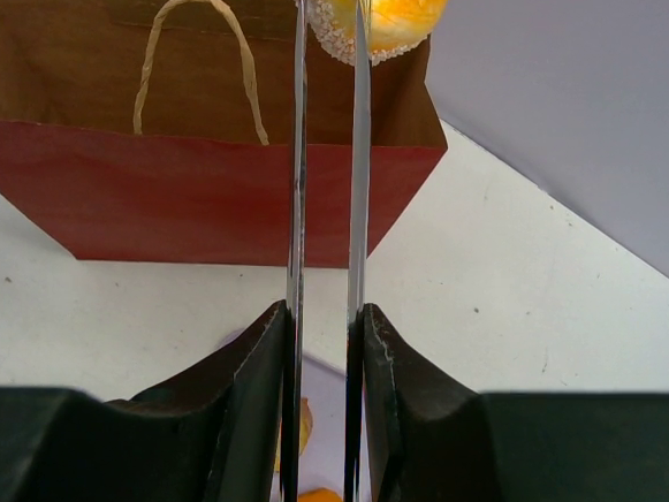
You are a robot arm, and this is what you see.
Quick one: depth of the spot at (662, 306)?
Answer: approx. 62.2 cm
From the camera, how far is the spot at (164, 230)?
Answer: approx. 41.3 cm
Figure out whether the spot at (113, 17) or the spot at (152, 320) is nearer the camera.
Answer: the spot at (113, 17)
